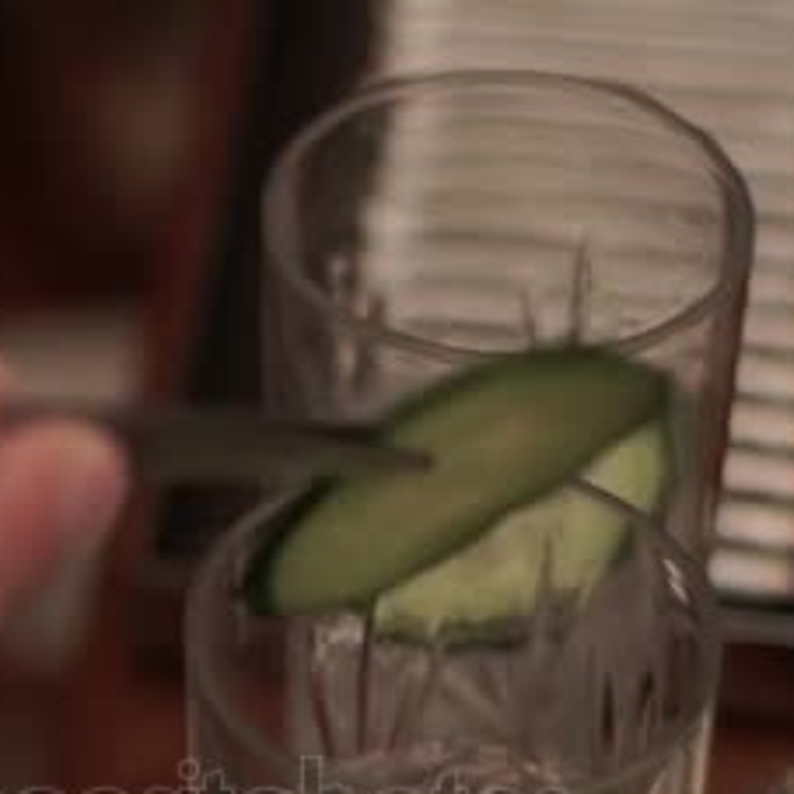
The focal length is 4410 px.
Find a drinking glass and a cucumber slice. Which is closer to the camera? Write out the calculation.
Drinking glass: at (508, 250), depth: about 72.8 cm
Cucumber slice: at (466, 473), depth: about 59.7 cm
Comparison: 59.7 < 72.8
Closer to the camera: cucumber slice
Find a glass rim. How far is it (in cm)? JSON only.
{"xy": [582, 487], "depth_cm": 61.3}
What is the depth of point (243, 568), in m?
0.605
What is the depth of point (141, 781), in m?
0.725
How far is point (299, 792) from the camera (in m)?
0.587
